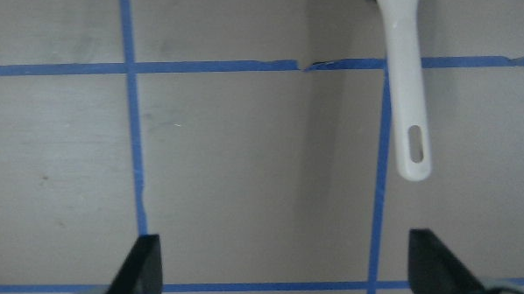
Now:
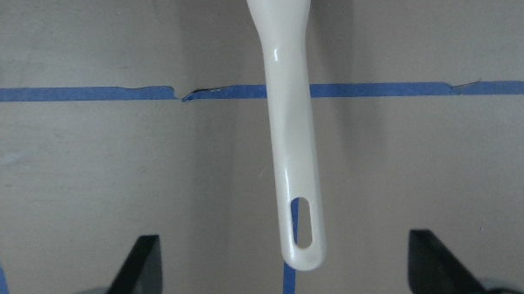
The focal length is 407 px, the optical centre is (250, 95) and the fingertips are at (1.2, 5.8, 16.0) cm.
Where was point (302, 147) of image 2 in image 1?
[416, 92]
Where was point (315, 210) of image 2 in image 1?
[425, 136]
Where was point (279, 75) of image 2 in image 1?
[397, 41]
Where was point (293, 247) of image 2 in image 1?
[409, 162]
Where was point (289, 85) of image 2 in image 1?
[405, 47]
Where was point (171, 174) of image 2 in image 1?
[289, 130]
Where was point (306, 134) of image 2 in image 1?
[417, 82]
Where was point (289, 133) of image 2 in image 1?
[406, 82]
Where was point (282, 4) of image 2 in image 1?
out of view
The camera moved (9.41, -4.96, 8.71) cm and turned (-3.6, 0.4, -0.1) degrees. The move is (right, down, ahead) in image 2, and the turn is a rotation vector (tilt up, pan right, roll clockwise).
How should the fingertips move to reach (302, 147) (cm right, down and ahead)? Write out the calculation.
Same point in image 1: (416, 92)
Lens distortion: small
With the camera's turn undone = (416, 92) rotated by (3.6, -0.4, 0.1) degrees = (413, 67)
Shift in x = 413 - 302 = 111 px
Pixels from centre = 413 - 250 = 163 px
Depth = (focal length * move right - pixels from centre * move ahead) / shift = (407 * 9.41 - 163 * 8.71) / 111 = (3829.87 - 1419.73) / 111 = 2410.14 / 111 = 21.7 cm
Right of the camera = (x - centre x) * depth / focal length = (302 - 250) * 21.7 / 407 = 2.8 cm
Down from the camera = (y - centre y) * depth / focal length = (147 - 95) * 21.7 / 407 = 2.8 cm
From the fingertips = (right, down, depth) - fingertips = (2.8, 2.8, 21.7) - (1.2, 5.8, 16.0) = (1.6, -3.0, 5.7) cm
Is that point where the fingertips would close? no
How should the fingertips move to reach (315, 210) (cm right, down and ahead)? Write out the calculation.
Same point in image 1: (425, 136)
Lens distortion: small
With the camera's turn undone = (425, 136) rotated by (3.6, -0.4, 0.1) degrees = (421, 111)
Shift in x = 421 - 315 = 106 px
Pixels from centre = 421 - 250 = 171 px
Depth = (focal length * move right - pixels from centre * move ahead) / shift = (407 * 9.41 - 171 * 8.71) / 106 = (3829.87 - 1489.41) / 106 = 2340.46 / 106 = 22.1 cm
Right of the camera = (x - centre x) * depth / focal length = (315 - 250) * 22.1 / 407 = 3.5 cm
Down from the camera = (y - centre y) * depth / focal length = (210 - 95) * 22.1 / 407 = 6.2 cm
From the fingertips = (right, down, depth) - fingertips = (3.5, 6.2, 22.1) - (1.2, 5.8, 16.0) = (2.3, 0.4, 6.1) cm
Is that point where the fingertips would close? no
